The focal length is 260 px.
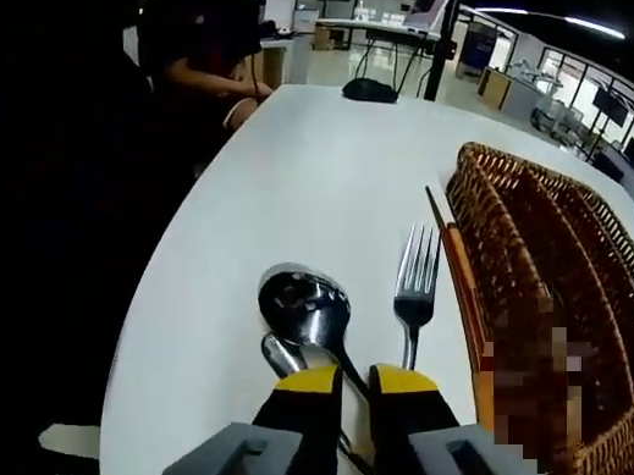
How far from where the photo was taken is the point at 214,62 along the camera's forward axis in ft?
2.004

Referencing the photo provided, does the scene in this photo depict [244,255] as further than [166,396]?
Yes

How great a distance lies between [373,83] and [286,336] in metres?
0.448

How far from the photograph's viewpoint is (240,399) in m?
0.114

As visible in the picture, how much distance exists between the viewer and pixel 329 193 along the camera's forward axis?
223 mm

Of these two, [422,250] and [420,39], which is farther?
[420,39]

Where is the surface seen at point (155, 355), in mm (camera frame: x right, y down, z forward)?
(-104, 70, 125)

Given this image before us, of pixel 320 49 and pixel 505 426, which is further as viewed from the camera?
pixel 320 49

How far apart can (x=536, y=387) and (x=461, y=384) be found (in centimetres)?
4.8

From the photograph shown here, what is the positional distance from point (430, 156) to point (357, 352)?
0.249 m

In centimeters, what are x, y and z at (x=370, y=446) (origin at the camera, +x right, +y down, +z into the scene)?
(2.2, 10.2, 9.3)

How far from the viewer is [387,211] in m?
0.209

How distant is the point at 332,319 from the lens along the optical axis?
0.423 feet

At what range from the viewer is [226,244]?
0.180 m

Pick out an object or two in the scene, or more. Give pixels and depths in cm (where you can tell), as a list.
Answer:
- fork (414,281): 16.2 cm
- spoon (306,308): 12.9 cm
- brown wicker tray (583,283)
- wood-handled knife (458,286): 15.6 cm

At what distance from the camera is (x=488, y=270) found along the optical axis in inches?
5.63

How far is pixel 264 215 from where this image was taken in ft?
0.660

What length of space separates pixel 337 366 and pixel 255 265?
89 millimetres
